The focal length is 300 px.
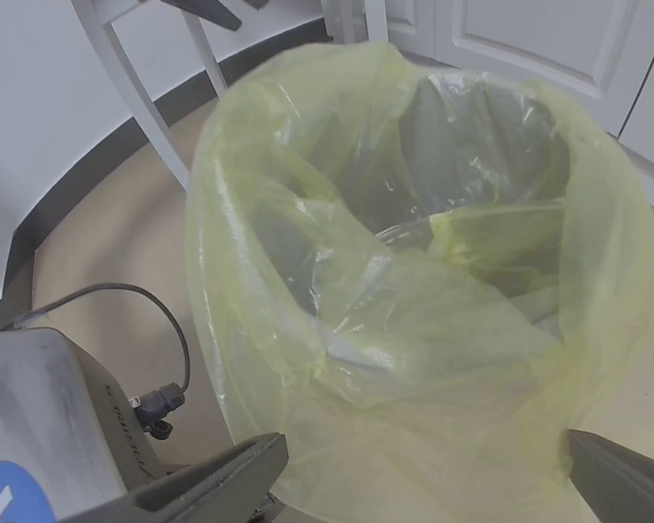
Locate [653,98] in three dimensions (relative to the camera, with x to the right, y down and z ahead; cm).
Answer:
(42.5, -25.0, 22.8)

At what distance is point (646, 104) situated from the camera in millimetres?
242

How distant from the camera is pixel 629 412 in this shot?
195mm

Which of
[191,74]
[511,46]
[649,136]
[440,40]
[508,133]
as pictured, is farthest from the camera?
[191,74]

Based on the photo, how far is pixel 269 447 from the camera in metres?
0.09

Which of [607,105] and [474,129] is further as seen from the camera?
[607,105]

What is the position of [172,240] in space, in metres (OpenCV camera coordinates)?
(-0.286, -0.040, 0.551)

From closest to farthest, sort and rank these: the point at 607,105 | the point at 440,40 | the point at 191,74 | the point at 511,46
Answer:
the point at 607,105 < the point at 511,46 < the point at 440,40 < the point at 191,74

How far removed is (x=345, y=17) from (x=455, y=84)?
1.986 feet

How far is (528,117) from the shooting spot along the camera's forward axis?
0.16 meters

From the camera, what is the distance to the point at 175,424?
0.36m

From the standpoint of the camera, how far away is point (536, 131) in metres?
0.16

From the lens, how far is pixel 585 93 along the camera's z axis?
323 millimetres

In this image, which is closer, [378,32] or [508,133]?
[508,133]

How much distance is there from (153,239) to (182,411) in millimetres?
344

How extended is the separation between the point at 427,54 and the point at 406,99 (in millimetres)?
497

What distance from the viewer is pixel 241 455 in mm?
77

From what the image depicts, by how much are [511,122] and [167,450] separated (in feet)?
1.67

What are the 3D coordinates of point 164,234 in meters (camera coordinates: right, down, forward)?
(-0.312, -0.054, 0.570)

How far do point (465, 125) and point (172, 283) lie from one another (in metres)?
0.48

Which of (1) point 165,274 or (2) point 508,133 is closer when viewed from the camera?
(2) point 508,133

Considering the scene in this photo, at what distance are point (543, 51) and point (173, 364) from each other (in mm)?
731

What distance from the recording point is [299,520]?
0.845ft
